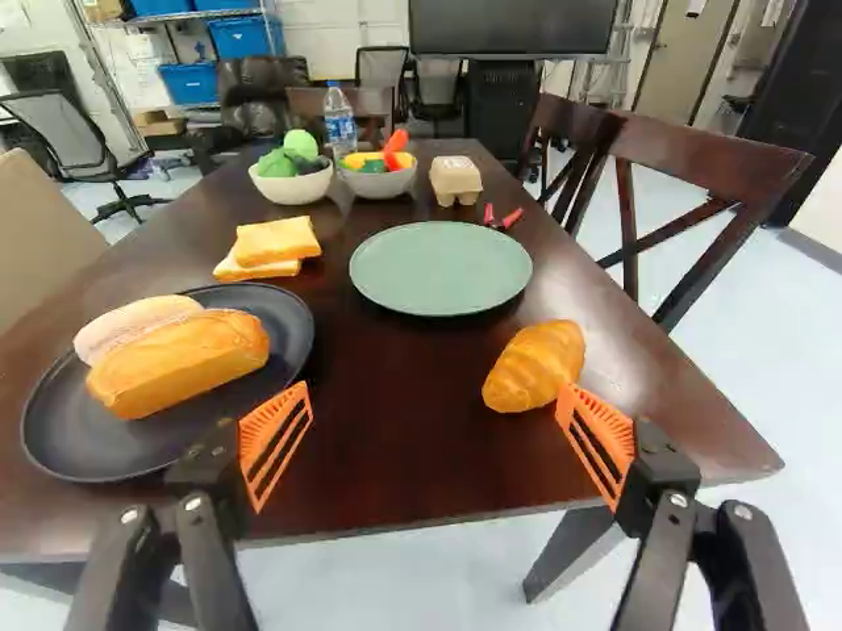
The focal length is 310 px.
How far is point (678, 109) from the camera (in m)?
3.451
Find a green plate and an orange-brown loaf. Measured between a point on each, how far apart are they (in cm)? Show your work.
Green plate: at (428, 268), depth ≈ 45.2 cm
Orange-brown loaf: at (186, 358), depth ≈ 25.8 cm
Gap in the image plane ≈ 22.6 cm
Depth gap = 45.2 - 25.8 = 19.4 cm
Total distance = √(gap in the image plane² + depth gap²) = √(22.6² + 19.4²) = 29.8 cm
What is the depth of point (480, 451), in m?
0.250
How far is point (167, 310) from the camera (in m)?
0.300
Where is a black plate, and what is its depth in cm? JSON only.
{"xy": [76, 441], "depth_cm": 24.8}
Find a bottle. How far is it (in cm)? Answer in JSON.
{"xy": [340, 124], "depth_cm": 67.8}
